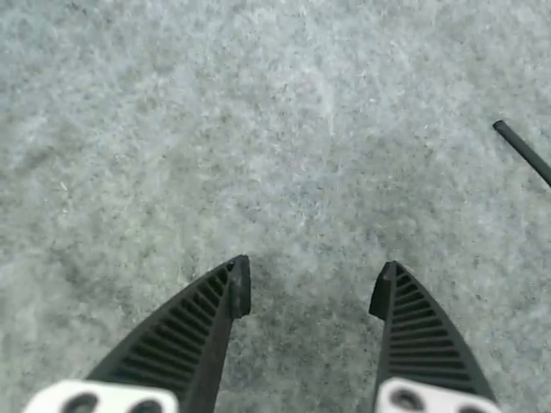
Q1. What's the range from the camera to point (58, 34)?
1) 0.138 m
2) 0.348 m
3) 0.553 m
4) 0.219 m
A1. 1)

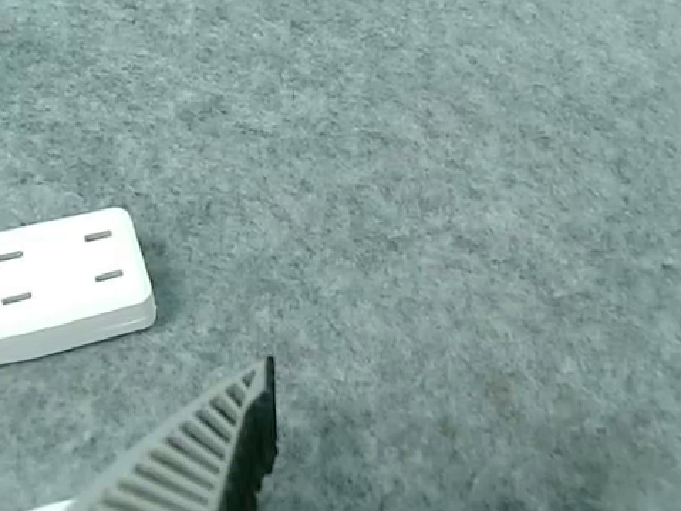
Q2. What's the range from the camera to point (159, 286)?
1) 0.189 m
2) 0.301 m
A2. 1)

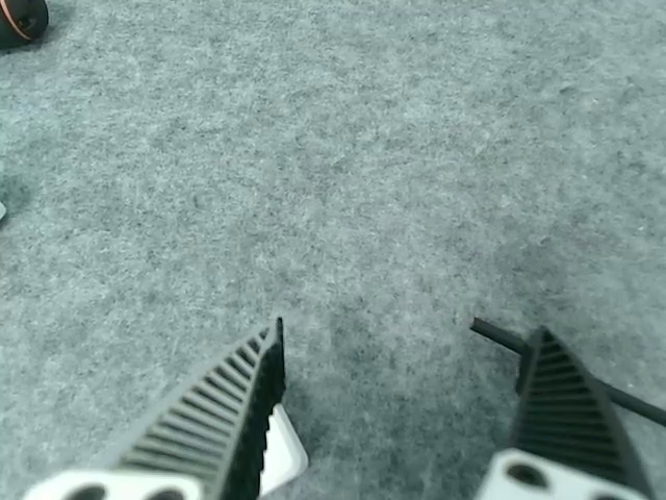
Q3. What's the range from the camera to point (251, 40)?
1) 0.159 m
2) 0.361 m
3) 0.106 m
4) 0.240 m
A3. 4)

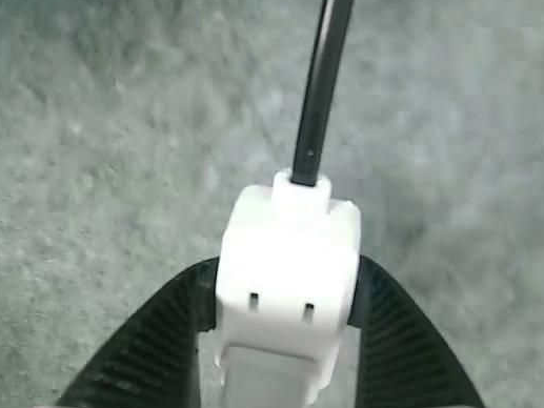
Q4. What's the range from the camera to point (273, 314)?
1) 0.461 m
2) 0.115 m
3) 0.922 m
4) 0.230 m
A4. 2)

